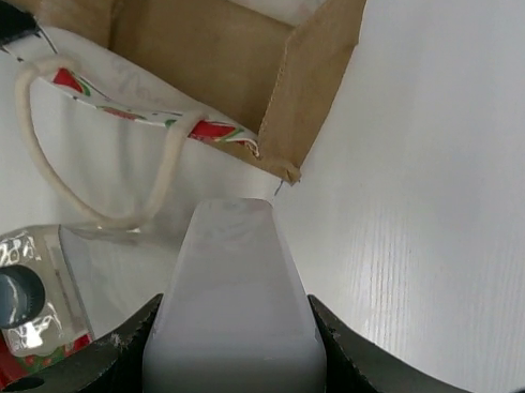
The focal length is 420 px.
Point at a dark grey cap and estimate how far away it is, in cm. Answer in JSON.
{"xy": [9, 292], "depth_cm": 22.5}
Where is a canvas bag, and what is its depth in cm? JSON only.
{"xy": [269, 73], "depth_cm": 36.9}
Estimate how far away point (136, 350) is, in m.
0.10
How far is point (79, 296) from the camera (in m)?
0.21
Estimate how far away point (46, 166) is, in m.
0.29
